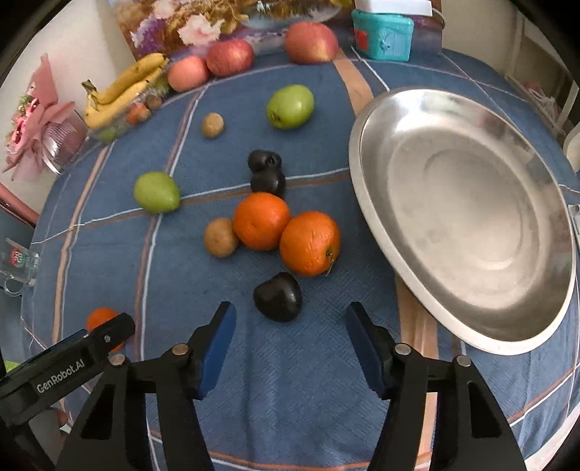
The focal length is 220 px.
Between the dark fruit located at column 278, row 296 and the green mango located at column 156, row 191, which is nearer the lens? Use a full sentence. Of the green mango located at column 156, row 191 and the dark fruit located at column 278, row 296, the camera is closer to the dark fruit.
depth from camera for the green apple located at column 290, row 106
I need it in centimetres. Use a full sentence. From where the picture was taken, the green apple located at column 290, row 106 is about 15.8cm away.
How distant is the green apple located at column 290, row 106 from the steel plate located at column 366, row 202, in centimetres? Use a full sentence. Measured point to point, the steel plate located at column 366, row 202 and the green apple located at column 290, row 106 are 11.3cm apart.
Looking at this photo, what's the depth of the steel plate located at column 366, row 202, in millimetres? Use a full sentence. The estimated depth of the steel plate located at column 366, row 202 from the camera is 110mm.
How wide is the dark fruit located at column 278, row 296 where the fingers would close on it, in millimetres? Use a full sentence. The span of the dark fruit located at column 278, row 296 from edge to edge is 26mm.
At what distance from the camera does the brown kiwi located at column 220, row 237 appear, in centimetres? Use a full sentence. The brown kiwi located at column 220, row 237 has a depth from the camera of 13.6cm.
